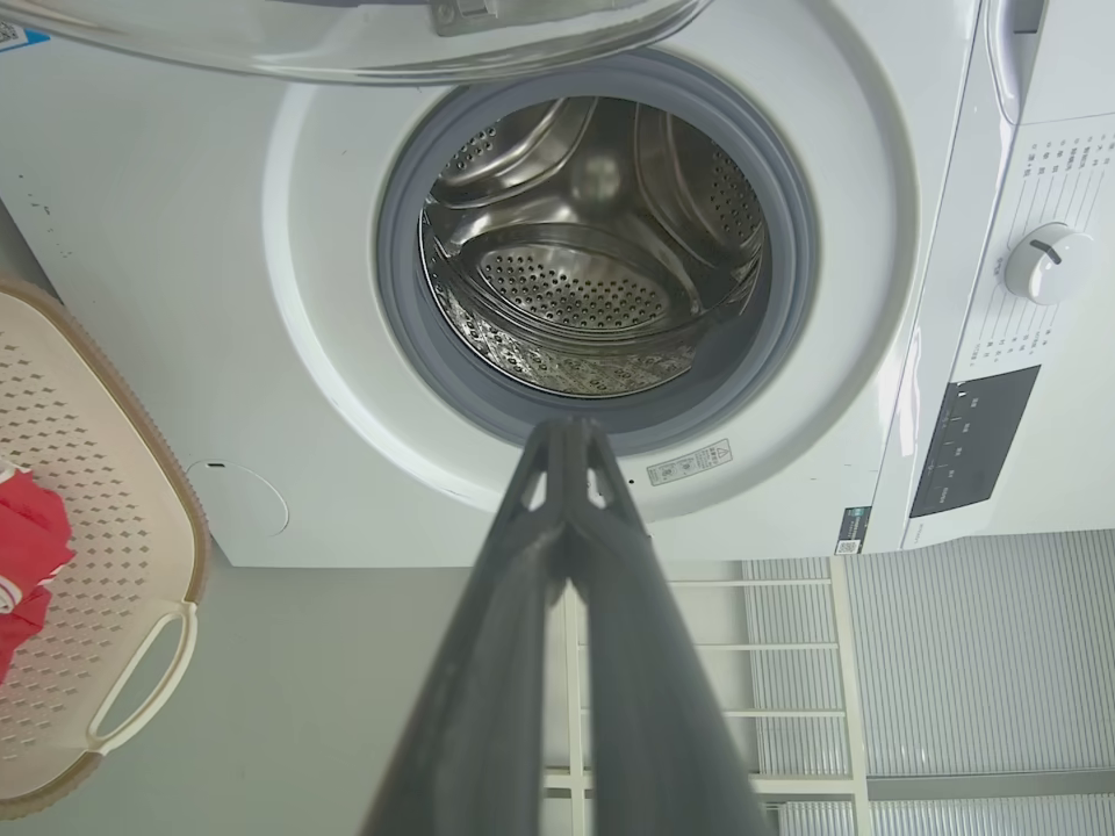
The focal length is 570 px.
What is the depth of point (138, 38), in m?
0.366
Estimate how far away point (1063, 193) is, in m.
0.387
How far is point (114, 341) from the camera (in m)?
0.505
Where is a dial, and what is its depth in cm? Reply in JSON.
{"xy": [1048, 268], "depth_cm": 39.8}
